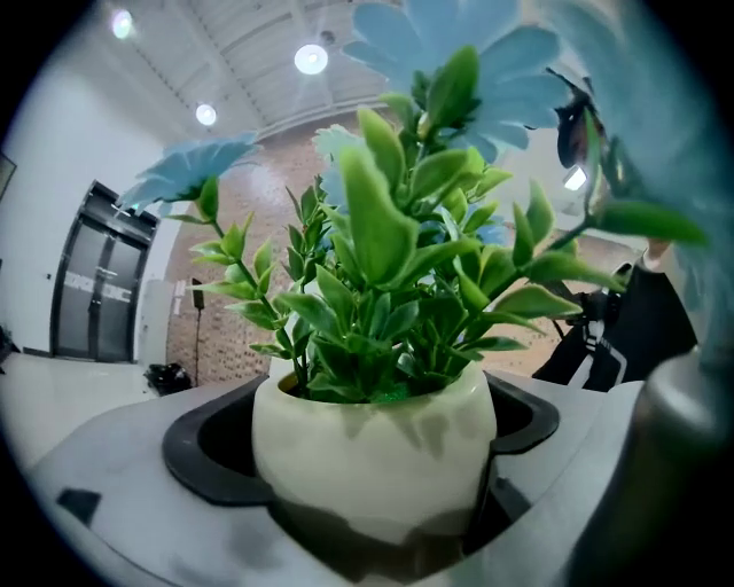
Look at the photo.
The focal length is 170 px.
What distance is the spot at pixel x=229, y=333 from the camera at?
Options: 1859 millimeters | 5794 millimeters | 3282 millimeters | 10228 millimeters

1859 millimeters

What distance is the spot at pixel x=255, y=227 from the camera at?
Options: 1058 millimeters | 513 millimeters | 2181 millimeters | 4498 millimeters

2181 millimeters

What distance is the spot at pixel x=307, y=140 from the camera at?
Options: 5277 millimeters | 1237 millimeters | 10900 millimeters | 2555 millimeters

2555 millimeters

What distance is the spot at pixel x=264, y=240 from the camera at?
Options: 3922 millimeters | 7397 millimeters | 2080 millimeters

2080 millimeters

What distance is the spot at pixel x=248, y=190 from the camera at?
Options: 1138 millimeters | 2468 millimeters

2468 millimeters

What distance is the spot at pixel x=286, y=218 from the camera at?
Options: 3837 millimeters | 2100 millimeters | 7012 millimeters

2100 millimeters

